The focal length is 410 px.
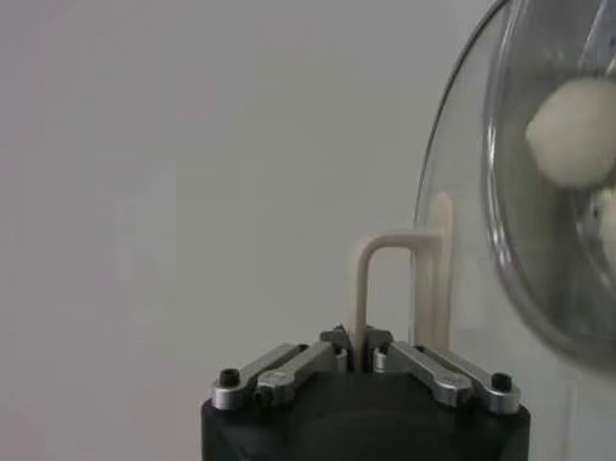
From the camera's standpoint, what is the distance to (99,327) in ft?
1.831

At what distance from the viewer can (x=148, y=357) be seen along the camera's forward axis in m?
0.557

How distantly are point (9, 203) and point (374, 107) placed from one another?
48.3 cm

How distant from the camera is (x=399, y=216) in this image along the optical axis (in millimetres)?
521

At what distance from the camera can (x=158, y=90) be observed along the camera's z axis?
0.530 meters

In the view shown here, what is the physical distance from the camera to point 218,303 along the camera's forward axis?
0.545 meters

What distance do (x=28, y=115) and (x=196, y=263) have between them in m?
0.281

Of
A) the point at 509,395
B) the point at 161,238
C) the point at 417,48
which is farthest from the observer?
the point at 161,238

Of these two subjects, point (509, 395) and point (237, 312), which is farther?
point (237, 312)

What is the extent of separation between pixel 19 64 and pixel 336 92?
1.309 feet

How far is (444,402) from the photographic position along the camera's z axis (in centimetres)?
14.8

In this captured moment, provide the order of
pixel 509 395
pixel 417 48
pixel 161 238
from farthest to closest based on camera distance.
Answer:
pixel 161 238 → pixel 417 48 → pixel 509 395

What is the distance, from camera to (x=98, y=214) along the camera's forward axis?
54.9 centimetres

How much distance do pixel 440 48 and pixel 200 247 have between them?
1.292 ft

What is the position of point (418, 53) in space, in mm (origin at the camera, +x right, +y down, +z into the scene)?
(137, -220, 503)

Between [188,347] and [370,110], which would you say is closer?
[370,110]

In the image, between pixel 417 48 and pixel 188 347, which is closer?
pixel 417 48

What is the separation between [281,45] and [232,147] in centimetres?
13.9

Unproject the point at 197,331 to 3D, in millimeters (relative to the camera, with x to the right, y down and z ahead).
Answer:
(-143, 132, 549)

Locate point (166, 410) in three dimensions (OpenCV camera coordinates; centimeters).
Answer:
(-18.8, 23.9, 55.9)

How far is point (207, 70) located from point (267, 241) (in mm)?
225

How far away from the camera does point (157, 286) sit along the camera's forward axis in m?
0.550

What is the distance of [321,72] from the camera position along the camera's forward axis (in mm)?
513
